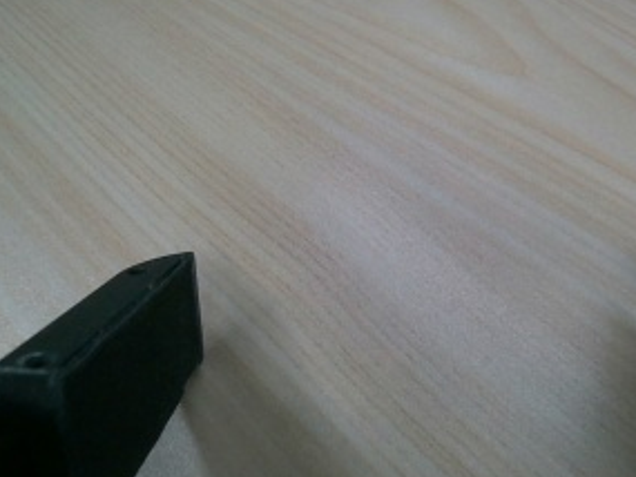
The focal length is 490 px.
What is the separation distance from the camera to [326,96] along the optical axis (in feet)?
0.424

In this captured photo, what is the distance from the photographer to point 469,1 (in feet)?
0.466

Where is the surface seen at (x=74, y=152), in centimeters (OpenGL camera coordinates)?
(-6.0, 2.2, -12.9)

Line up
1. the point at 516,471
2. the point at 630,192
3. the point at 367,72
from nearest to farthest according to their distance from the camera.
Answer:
1. the point at 516,471
2. the point at 630,192
3. the point at 367,72

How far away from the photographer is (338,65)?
134mm

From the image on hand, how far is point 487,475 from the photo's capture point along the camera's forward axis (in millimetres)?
84

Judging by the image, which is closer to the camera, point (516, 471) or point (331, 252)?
point (516, 471)

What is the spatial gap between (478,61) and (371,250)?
66 millimetres

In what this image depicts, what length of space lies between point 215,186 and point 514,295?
0.240 feet

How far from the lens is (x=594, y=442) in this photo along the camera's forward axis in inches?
3.30

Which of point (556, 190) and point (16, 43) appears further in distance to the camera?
point (16, 43)

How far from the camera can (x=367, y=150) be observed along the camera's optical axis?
0.393 feet

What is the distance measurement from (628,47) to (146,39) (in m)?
0.138

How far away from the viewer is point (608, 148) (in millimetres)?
112

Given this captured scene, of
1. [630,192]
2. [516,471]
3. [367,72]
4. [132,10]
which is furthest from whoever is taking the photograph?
[132,10]

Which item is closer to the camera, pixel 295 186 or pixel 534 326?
pixel 534 326

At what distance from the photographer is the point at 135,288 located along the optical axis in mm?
71

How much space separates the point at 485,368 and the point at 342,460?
0.106 ft

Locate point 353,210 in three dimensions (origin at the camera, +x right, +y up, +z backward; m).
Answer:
(0.008, 0.006, -0.112)

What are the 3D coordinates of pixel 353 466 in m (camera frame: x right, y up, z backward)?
(0.007, -0.042, -0.088)

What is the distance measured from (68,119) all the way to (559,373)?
0.439ft

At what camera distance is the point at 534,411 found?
0.288 ft

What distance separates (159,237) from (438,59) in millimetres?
87
